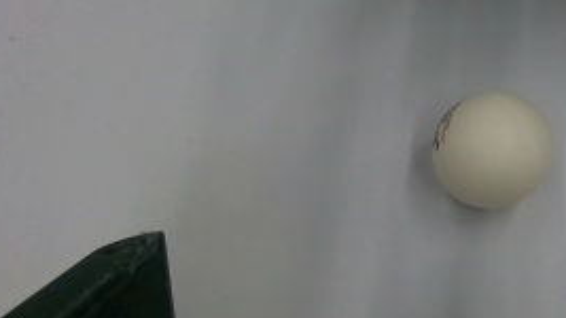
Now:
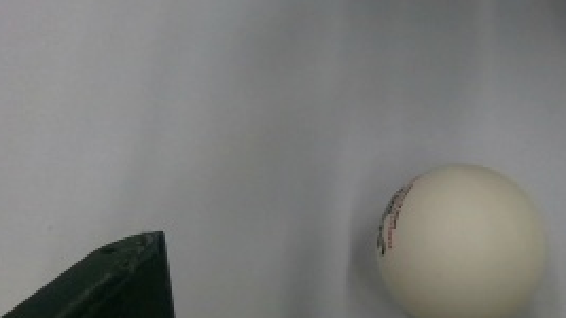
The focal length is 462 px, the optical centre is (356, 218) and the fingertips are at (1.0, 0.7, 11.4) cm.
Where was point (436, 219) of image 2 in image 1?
[478, 126]
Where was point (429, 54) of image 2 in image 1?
[480, 23]
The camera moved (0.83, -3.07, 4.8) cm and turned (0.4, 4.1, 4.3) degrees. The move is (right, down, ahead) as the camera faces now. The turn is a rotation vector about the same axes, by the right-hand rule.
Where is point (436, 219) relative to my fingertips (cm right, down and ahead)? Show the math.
In image 1: (478, 126)
Lens distortion: small
With the camera's turn undone = (478, 126) rotated by (-0.4, -4.1, -4.3) degrees = (436, 123)
Disparity in y = 123 - 219 = -96 px
Pixels from centre = 123 - 218 = -95 px
Depth = (focal length × move down - pixels from centre × move ahead) / disparity = (462 × (-3.07) - (-95) × 4.8) / (-96) = (-1418.34 - (-456)) / (-96) = -962.34 / (-96) = 10.0 cm
Right of the camera = (x - centre x) × depth / focal length = (436 - 356) × 10.0 / 462 = 1.7 cm
Down from the camera = (y - centre y) × depth / focal length = (219 - 218) × 10.0 / 462 = 0.0 cm
Offset = (right, down, depth) - fingertips = (1.7, 0.0, 10.0) - (1.0, 0.7, 11.4) = (0.7, -0.7, -1.4) cm
Would the fingertips close on that exact spot? maybe
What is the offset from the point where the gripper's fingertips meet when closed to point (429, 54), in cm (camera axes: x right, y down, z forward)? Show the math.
In image 1: (480, 23)
Lens distortion: small
With the camera's turn undone = (480, 23) rotated by (-0.4, -4.1, -4.3) degrees = (430, 22)
Disparity in y = 22 - 54 = -32 px
Pixels from centre = 22 - 218 = -196 px
Depth = (focal length × move down - pixels from centre × move ahead) / disparity = (462 × (-3.07) - (-196) × 4.8) / (-32) = (-1418.34 - (-940.8)) / (-32) = -477.54 / (-32) = 14.9 cm
Right of the camera = (x - centre x) × depth / focal length = (429 - 356) × 14.9 / 462 = 2.4 cm
Down from the camera = (y - centre y) × depth / focal length = (54 - 218) × 14.9 / 462 = -5.3 cm
Offset = (right, down, depth) - fingertips = (2.4, -5.3, 14.9) - (1.0, 0.7, 11.4) = (1.4, -6.0, 3.5) cm
Would the fingertips close on that exact spot? no
